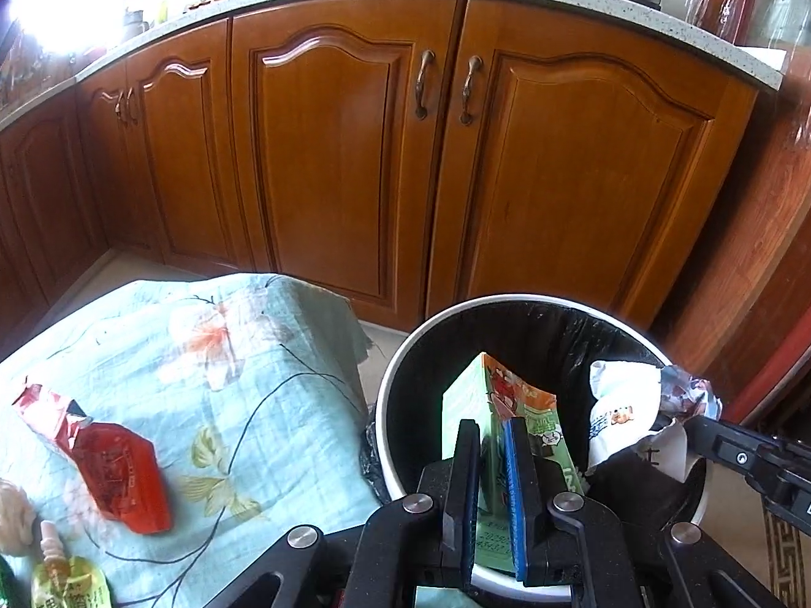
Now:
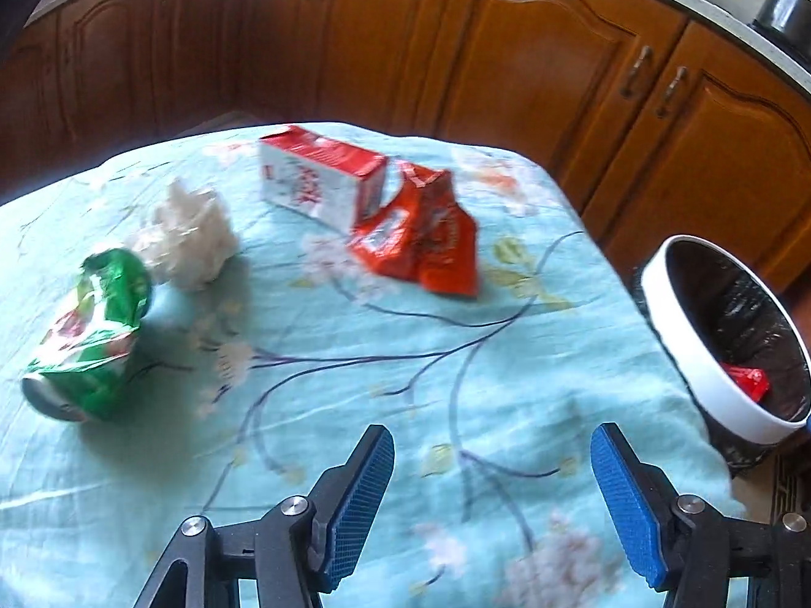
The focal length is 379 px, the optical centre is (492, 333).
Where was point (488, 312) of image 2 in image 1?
[183, 542]
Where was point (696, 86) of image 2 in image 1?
[497, 72]
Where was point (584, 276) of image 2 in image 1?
[283, 454]
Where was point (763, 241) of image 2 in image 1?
[640, 220]
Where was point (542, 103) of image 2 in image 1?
[346, 161]
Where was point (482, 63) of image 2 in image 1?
[279, 140]
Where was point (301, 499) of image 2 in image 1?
out of view
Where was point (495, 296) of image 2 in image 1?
[189, 519]
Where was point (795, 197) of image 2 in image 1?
[661, 153]
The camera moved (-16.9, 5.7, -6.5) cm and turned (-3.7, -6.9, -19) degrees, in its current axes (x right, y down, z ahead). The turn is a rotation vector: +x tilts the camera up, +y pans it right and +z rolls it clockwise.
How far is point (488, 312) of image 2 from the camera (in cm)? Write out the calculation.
Same point in image 1: (183, 542)
Lens distortion: too large to triangulate
Estimated depth ≈ 21.3 cm
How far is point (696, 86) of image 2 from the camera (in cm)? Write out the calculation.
Same point in image 1: (497, 72)
Lens distortion: too large to triangulate
Estimated depth ≈ 48.4 cm
